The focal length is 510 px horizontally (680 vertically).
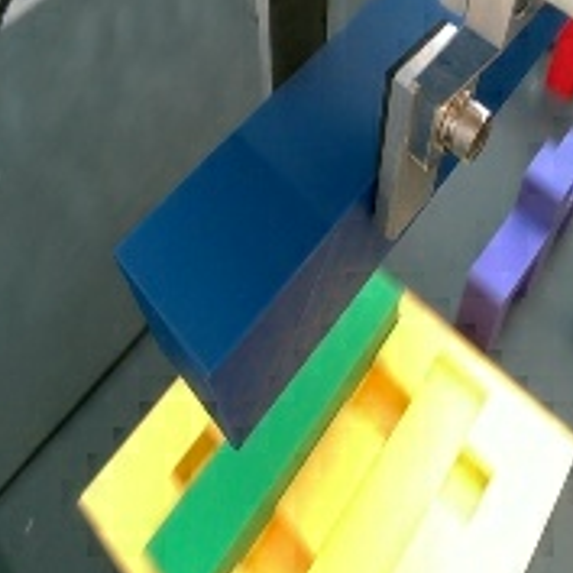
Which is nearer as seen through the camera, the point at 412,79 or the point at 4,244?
the point at 412,79

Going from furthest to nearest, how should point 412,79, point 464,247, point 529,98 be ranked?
point 529,98
point 464,247
point 412,79

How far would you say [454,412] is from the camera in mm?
344

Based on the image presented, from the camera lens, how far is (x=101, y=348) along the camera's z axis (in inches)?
16.73

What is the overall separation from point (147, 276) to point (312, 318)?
0.167 ft

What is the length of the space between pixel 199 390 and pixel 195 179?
4.4cm

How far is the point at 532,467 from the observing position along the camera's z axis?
317 mm

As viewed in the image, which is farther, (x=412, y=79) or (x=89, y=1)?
(x=89, y=1)

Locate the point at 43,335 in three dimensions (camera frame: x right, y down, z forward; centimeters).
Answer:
(-18.8, 2.8, 40.2)

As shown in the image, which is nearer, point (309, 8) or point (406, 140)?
point (406, 140)

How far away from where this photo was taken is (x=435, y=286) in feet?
1.451

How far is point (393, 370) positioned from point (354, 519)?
0.265ft

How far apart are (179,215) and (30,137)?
30.9cm

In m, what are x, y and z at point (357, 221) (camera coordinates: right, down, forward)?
(0.020, -0.014, 0.144)

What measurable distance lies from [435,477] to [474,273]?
0.115 metres

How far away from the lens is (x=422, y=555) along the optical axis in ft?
0.992

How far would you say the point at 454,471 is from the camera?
0.337 meters

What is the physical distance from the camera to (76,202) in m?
0.408

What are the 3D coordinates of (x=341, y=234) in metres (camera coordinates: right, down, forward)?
(0.015, -0.011, 0.140)

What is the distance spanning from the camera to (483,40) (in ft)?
0.361

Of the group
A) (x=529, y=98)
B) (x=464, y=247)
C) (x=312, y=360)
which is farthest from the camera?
(x=529, y=98)

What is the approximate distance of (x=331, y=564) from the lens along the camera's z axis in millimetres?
311

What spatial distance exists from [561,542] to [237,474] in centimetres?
22.9
